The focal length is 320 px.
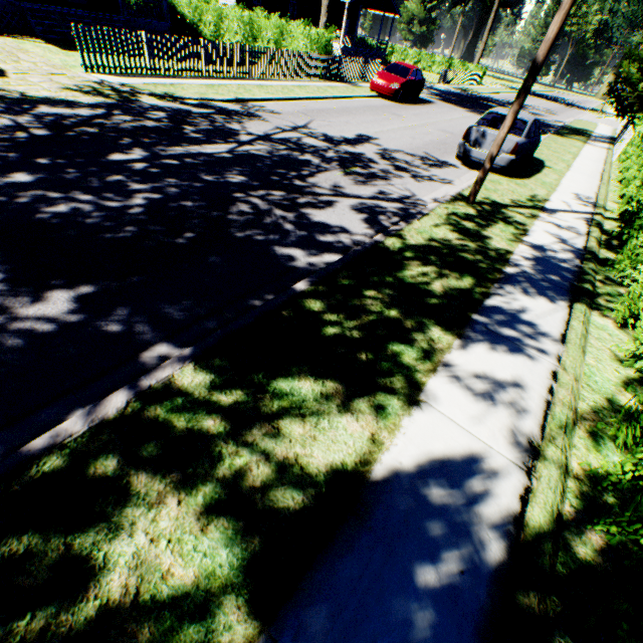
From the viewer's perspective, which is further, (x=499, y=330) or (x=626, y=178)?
(x=626, y=178)

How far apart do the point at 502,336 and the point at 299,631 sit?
3.91 meters

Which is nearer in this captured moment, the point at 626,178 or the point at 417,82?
the point at 626,178

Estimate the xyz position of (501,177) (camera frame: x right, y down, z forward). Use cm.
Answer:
(575, -460, 1025)

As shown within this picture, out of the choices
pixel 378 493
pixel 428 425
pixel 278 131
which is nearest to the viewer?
pixel 378 493

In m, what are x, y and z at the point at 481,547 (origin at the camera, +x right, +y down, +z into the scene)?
(1.21, 1.71, 2.43)

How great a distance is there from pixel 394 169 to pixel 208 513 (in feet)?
31.2

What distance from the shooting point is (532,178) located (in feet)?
35.6

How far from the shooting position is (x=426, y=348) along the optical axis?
3904 mm

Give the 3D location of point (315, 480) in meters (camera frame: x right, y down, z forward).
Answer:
(-0.04, 1.27, 2.57)

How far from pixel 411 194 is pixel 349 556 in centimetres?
780

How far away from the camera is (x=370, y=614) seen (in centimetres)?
204

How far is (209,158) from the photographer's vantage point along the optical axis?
7.40 metres

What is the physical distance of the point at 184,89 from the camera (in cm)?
1145

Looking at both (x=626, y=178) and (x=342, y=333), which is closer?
(x=342, y=333)

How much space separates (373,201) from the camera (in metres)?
7.27

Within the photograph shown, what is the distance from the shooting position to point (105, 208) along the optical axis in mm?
5117

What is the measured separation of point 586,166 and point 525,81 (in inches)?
434

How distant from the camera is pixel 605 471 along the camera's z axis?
3.20m

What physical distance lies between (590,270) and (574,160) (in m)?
12.1

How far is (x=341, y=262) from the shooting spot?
4.96m

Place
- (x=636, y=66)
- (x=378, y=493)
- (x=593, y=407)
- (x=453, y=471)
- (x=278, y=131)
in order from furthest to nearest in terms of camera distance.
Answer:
(x=636, y=66)
(x=278, y=131)
(x=593, y=407)
(x=453, y=471)
(x=378, y=493)

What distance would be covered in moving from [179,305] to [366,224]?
3992 mm
